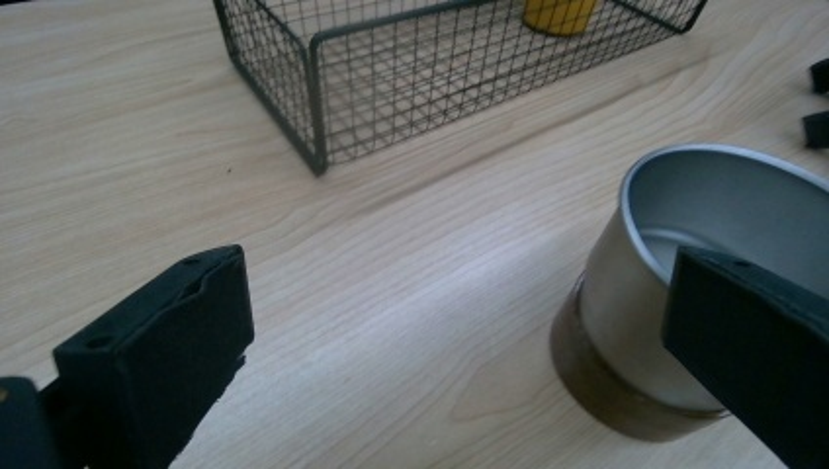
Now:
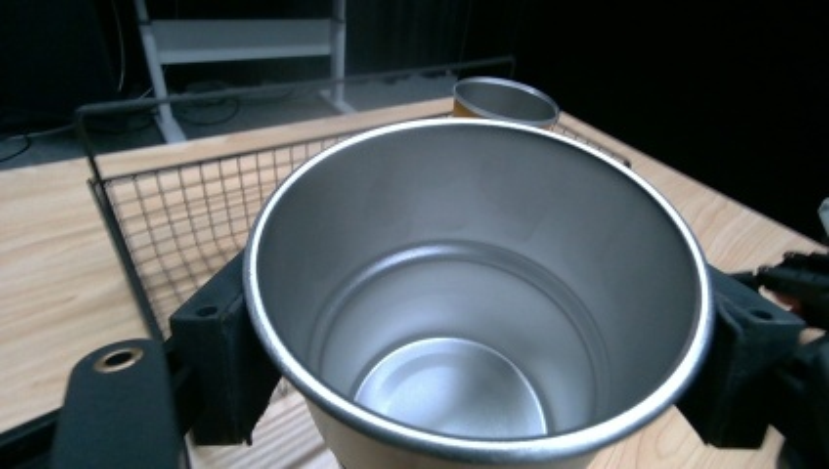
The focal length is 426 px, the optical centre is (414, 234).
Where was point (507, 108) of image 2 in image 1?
out of view
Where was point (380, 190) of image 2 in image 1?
out of view
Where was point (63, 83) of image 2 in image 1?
out of view
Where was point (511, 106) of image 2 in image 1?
out of view
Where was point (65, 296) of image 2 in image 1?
[183, 78]
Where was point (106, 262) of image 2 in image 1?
[212, 55]
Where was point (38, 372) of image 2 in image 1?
[177, 126]
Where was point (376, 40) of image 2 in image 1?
out of view
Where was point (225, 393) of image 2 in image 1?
on the gripper
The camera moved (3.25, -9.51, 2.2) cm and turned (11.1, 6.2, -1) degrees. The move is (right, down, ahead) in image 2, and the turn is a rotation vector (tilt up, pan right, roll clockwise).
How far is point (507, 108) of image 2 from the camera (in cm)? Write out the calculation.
Match in image 1: out of view, so can't triangulate
Estimated depth: about 37.1 cm
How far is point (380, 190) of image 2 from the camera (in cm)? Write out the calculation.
Match in image 1: out of view, so can't triangulate
Estimated depth: about 9.6 cm
